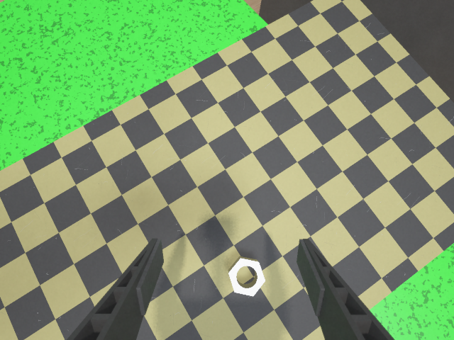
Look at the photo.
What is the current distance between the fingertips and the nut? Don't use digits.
Twelve centimetres
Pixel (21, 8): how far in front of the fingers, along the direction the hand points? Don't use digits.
Twenty-six centimetres
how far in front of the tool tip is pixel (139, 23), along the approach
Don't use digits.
Twenty-five centimetres
